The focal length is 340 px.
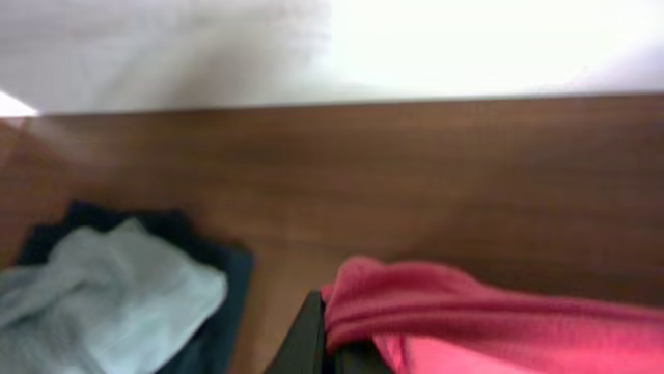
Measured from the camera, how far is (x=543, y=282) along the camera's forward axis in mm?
245

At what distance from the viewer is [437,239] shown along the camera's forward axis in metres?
0.278

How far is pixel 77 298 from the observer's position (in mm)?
235

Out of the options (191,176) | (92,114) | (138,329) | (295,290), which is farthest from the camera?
(92,114)

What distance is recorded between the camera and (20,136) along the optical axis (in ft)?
1.632

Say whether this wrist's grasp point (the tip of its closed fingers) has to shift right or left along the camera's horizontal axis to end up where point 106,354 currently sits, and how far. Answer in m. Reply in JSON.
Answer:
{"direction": "left", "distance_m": 0.151}

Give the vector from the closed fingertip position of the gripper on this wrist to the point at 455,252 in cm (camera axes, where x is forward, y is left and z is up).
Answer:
(17.4, -10.0, -1.8)

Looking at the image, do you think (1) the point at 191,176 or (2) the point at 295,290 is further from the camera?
(1) the point at 191,176

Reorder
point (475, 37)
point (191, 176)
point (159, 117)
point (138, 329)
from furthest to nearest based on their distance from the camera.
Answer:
point (159, 117), point (191, 176), point (475, 37), point (138, 329)

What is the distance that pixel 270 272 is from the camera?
1.008ft

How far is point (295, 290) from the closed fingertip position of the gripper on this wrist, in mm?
209

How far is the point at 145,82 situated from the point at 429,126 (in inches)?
12.59

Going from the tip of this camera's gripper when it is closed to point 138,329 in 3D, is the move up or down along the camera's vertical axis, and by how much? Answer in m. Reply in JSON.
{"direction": "down", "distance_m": 0.064}

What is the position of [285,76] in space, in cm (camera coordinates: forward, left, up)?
(33.8, 4.7, 11.2)

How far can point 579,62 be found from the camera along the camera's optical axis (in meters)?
0.262

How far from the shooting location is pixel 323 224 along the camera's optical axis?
0.311 m

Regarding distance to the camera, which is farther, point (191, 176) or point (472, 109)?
point (191, 176)

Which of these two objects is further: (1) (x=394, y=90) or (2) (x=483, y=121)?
(1) (x=394, y=90)

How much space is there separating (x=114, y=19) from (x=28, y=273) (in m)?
0.236

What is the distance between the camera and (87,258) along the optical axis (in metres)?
0.241

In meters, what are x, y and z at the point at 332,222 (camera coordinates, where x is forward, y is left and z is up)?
(0.310, 0.000, -0.032)

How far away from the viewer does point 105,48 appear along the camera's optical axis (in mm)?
340

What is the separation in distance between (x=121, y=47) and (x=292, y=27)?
0.611 ft

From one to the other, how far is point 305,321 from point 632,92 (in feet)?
1.138

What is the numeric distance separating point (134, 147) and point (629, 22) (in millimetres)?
497

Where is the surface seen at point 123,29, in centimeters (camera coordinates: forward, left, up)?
(31.1, 19.5, 14.7)

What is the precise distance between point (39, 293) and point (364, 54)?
312 millimetres
